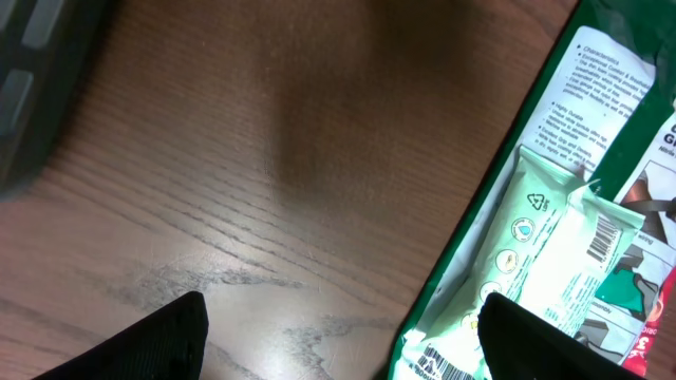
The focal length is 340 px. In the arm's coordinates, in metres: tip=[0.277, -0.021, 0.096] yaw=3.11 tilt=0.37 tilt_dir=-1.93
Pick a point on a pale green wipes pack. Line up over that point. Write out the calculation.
Pale green wipes pack: at (560, 235)
Going straight down, the gripper lands at: (315, 228)
Offset right in the picture ≈ 0.129 m
Offset up in the picture ≈ 0.002 m
Picture right, in the arm's axes = (cos(yaw), sin(yaw)) = (cos(3.11), sin(3.11)) = (-1.000, 0.032)
Picture up, in the arm's axes = (-sin(yaw), cos(yaw)) = (-0.032, -1.000)
Move = offset right × picture right + offset up × picture up = 0.129 × (-1.000, 0.032) + 0.002 × (-0.032, -1.000) = (-0.129, 0.002) m
New position = tip + move = (0.277, -0.021) + (-0.129, 0.002) = (0.148, -0.019) m
Length of the move = √((-0.129)² + 0.002²) = 0.129 m
Lined up to begin with (within 0.02 m)? 0.129 ≥ 0.02, so no
